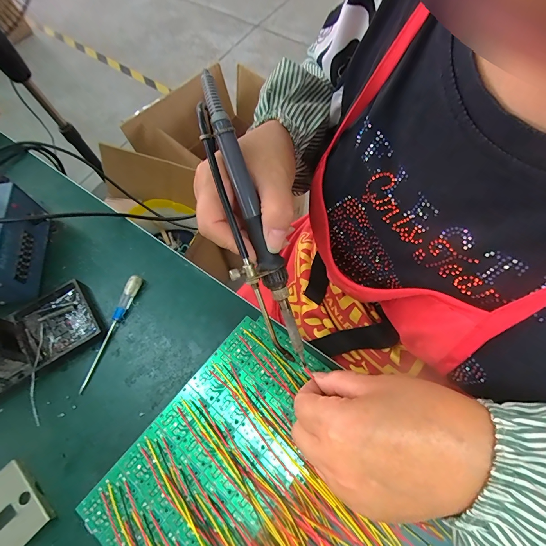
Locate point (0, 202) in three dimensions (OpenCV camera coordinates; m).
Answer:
(-0.285, -0.074, 0.329)

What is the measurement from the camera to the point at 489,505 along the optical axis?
143mm

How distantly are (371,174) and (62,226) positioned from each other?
15.05 inches

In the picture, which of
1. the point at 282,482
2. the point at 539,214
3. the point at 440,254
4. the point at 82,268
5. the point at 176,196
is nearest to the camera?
the point at 539,214

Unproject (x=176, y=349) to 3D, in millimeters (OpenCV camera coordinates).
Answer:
(-101, 79, 327)

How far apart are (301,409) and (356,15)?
30.2cm

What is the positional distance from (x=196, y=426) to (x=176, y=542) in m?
0.068

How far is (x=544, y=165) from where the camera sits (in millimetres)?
138

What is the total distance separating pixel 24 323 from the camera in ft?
1.096

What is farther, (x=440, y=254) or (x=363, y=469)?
(x=440, y=254)

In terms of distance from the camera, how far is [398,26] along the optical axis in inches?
7.86

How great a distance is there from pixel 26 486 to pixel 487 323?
38.1cm

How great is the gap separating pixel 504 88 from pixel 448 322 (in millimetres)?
125

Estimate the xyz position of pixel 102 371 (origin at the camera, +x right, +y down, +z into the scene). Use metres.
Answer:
(-0.173, 0.100, 0.319)

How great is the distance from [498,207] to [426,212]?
41 millimetres

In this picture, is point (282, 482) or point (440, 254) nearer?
point (440, 254)

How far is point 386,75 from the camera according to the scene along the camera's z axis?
0.204 meters

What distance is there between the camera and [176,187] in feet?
3.164

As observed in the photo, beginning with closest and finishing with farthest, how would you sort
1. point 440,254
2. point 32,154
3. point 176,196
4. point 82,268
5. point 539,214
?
point 539,214 → point 440,254 → point 82,268 → point 32,154 → point 176,196

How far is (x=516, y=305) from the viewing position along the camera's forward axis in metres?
0.161

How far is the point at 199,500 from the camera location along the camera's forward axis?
213 mm

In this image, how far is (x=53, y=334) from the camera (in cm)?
33.1

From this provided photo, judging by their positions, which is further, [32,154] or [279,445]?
[32,154]
